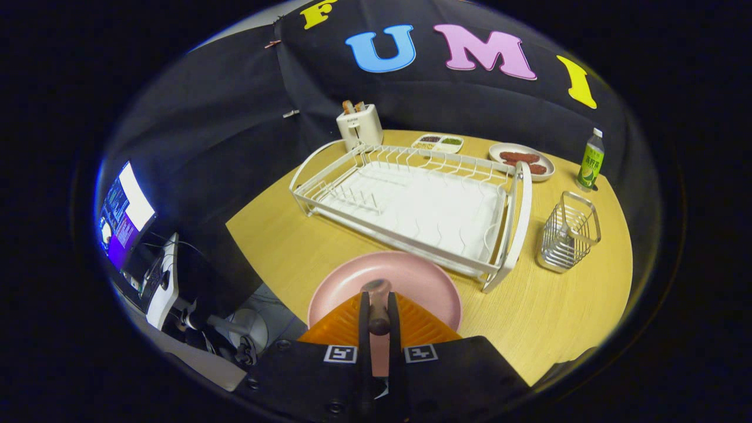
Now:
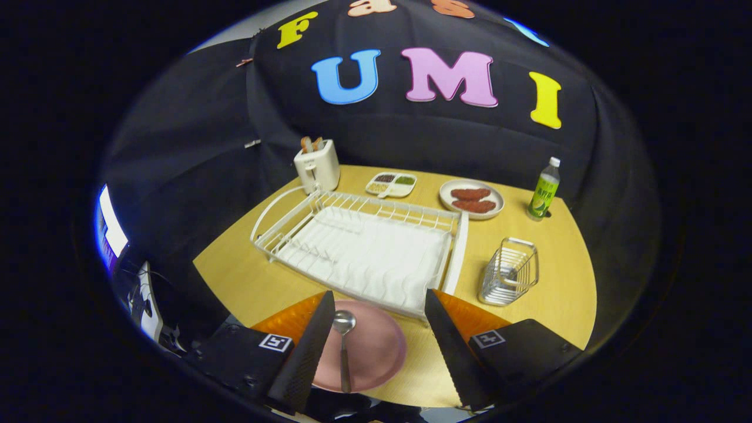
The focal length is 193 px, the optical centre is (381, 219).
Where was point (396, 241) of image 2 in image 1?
[448, 194]
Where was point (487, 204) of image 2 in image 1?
[538, 168]
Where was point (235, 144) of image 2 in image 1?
[273, 115]
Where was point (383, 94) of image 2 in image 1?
[422, 64]
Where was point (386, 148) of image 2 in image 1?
[430, 114]
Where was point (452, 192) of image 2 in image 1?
[501, 154]
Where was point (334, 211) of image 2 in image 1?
[379, 165]
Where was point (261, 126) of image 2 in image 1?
[298, 97]
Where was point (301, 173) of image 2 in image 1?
[343, 131]
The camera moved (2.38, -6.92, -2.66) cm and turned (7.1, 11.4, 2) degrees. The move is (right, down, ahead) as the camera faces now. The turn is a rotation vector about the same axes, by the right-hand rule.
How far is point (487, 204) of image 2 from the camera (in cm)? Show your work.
In image 1: (538, 168)
Lens distortion: too large to triangulate
Estimated depth: about 47.9 cm
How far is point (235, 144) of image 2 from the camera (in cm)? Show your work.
In image 1: (273, 115)
Lens distortion: too large to triangulate
Estimated depth: about 71.3 cm
